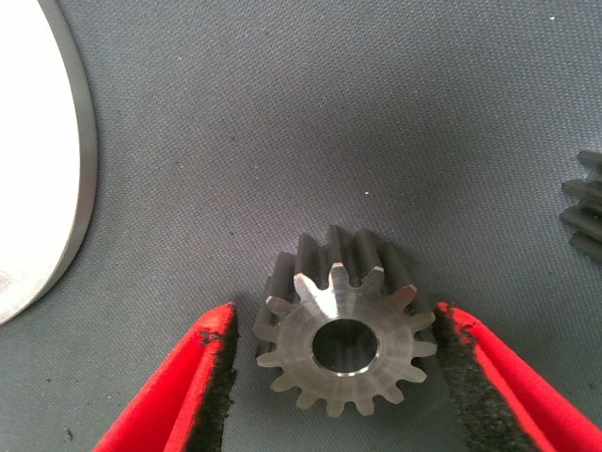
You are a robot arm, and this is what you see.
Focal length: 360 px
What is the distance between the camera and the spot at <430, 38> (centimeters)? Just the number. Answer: 8.2
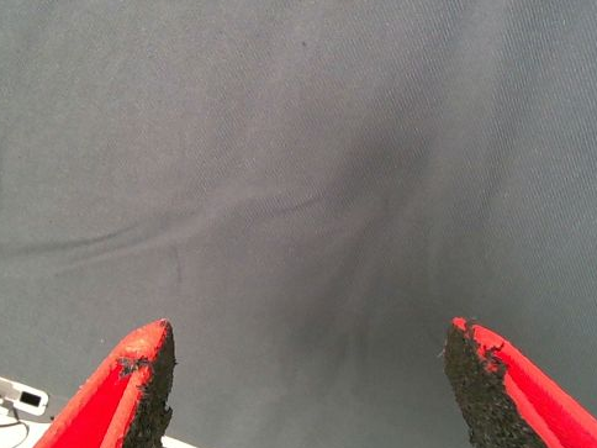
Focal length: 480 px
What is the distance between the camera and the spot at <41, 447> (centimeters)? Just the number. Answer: 6.2
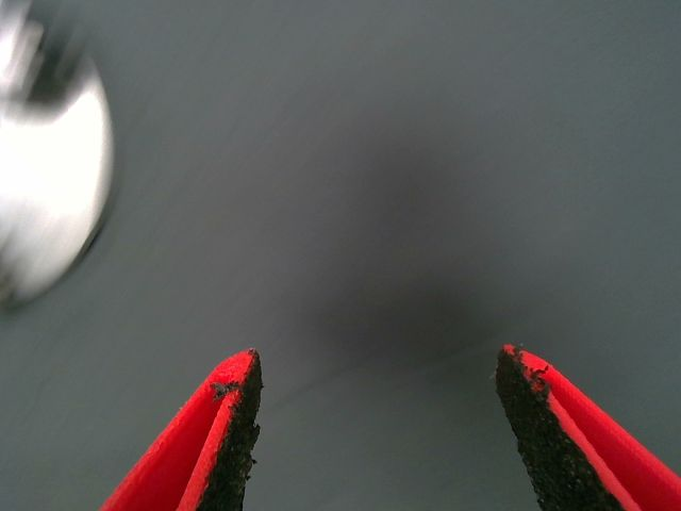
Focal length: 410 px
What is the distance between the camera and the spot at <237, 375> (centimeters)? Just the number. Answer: 8.2
